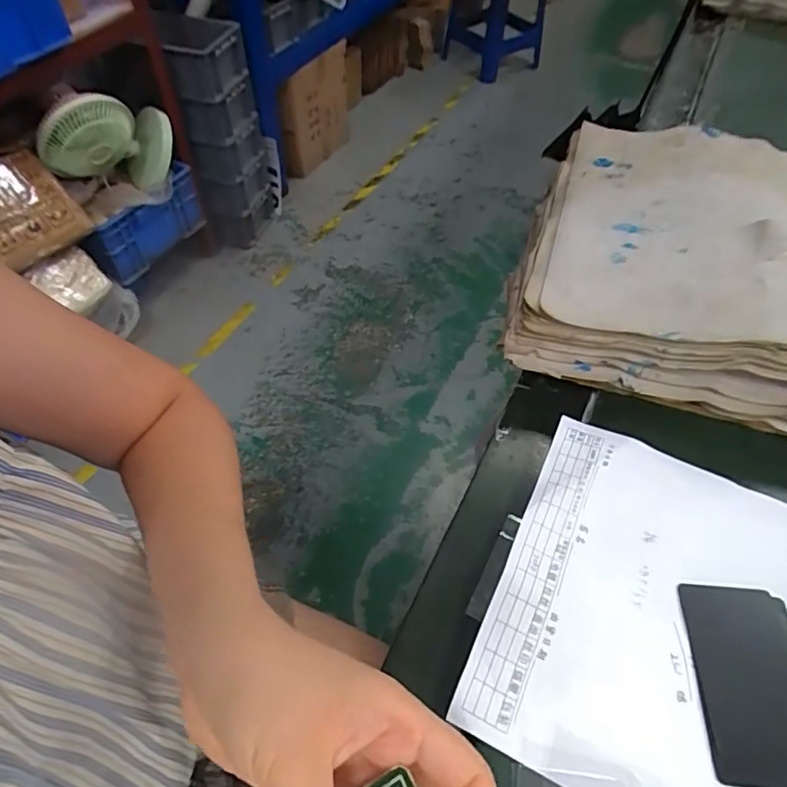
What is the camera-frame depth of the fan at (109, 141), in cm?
119.8
